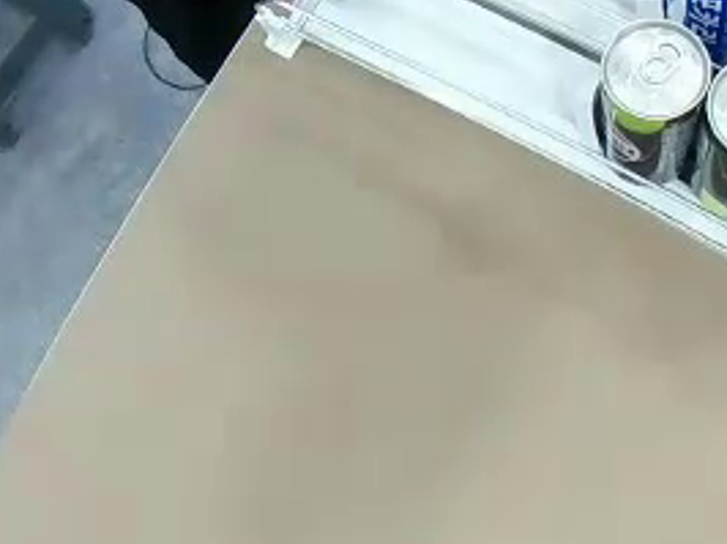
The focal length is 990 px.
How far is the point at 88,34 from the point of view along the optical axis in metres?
1.717

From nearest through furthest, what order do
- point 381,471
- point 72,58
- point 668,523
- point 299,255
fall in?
point 668,523 < point 381,471 < point 299,255 < point 72,58

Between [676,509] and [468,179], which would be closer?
[676,509]

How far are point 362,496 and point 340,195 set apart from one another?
18.0 cm

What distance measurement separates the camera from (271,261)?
597mm

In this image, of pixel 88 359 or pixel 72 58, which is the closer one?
pixel 88 359

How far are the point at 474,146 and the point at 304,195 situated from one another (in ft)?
0.351

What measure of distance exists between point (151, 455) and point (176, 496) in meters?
0.030

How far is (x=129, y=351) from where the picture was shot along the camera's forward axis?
0.609 meters

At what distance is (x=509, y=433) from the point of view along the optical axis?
0.543 meters

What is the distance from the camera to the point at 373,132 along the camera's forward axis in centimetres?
59.8

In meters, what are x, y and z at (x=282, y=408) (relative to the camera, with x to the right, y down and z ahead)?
(-0.048, 0.080, 0.577)

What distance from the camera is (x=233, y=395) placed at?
586 mm

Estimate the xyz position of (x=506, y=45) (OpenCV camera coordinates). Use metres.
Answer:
(0.086, -0.139, 0.583)

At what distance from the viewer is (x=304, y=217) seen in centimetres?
59.7

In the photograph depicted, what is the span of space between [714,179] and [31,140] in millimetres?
1460

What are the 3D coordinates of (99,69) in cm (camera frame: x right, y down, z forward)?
(-47.1, -36.7, 169.7)

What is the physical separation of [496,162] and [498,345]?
10.9cm

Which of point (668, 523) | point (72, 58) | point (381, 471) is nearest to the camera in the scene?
point (668, 523)

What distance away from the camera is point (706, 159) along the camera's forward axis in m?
0.470

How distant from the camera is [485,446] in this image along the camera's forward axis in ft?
1.787

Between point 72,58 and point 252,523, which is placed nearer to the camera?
point 252,523

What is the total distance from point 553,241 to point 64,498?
34.6 cm
